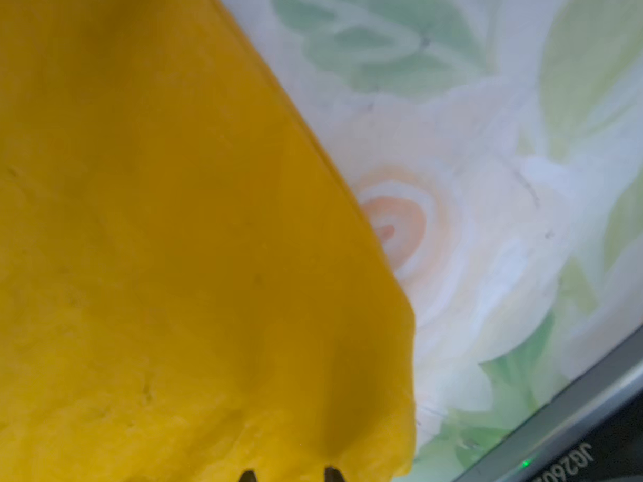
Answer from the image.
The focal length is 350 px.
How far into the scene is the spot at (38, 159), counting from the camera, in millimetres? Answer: The camera is 76 millimetres from the spot at (38, 159).
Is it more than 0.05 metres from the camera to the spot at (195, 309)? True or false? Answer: true
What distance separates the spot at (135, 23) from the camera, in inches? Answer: That's 2.9 inches.
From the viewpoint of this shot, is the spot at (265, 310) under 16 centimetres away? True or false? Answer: true
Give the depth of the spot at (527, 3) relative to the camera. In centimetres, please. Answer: That's 8.6 centimetres.
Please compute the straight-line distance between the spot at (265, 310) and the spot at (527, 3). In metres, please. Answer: That's roughly 0.087 metres.
